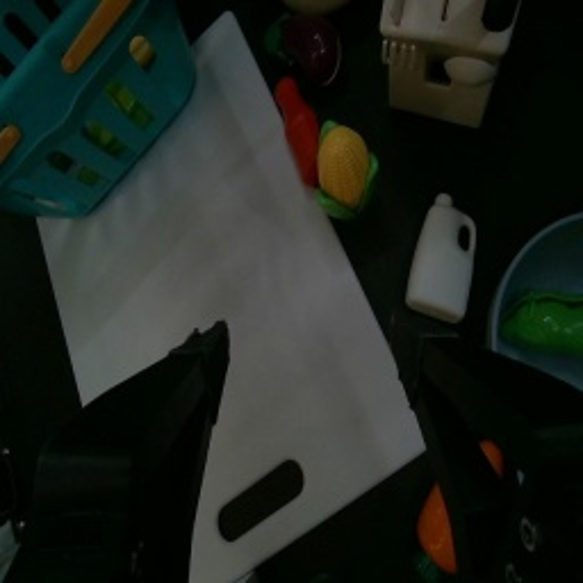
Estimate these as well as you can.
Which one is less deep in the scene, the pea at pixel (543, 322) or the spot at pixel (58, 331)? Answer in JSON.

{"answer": "pea at pixel (543, 322)"}

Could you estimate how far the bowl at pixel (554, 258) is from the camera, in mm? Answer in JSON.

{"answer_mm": 244}

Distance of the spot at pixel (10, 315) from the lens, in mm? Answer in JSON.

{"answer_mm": 405}

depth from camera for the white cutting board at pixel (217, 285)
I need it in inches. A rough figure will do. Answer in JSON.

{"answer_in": 13}

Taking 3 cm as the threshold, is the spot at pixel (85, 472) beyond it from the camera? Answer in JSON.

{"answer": true}

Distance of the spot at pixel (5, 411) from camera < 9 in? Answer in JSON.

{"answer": false}

